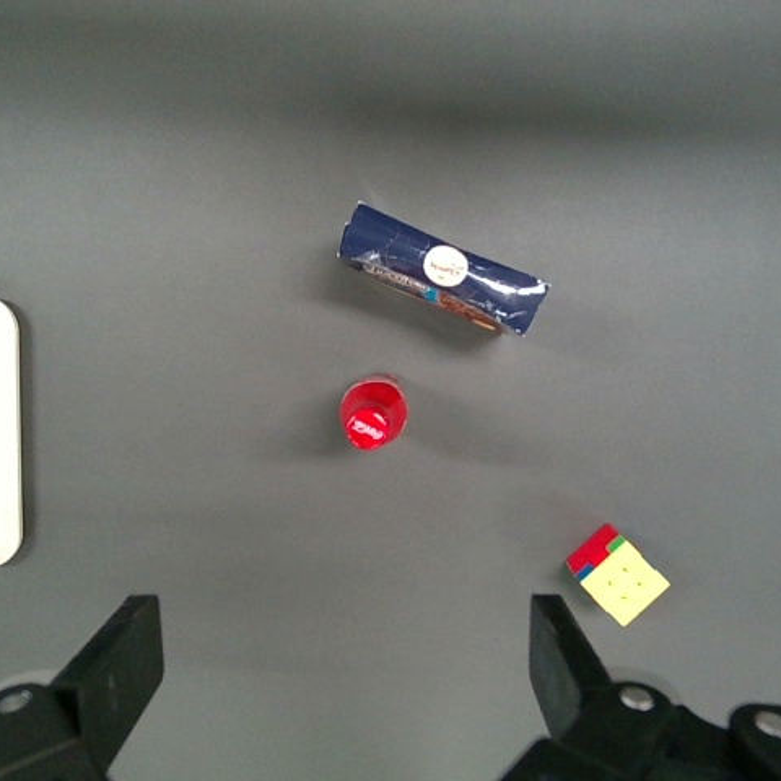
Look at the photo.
In the horizontal range covered by the bottle @ column 373, row 410 and the cube @ column 607, row 565, is the cube @ column 607, row 565 at the right or left end?
=> right
Suppose someone rolled the cube @ column 607, row 565 directly at the bottle @ column 373, row 410. Would it head toward the right or left of the photo?
=> left
If the robot must leave behind whichever item appears nearer the bottom of the photo, which of the cube @ column 607, row 565 or the bottle @ column 373, row 410 does it take?
=> the bottle
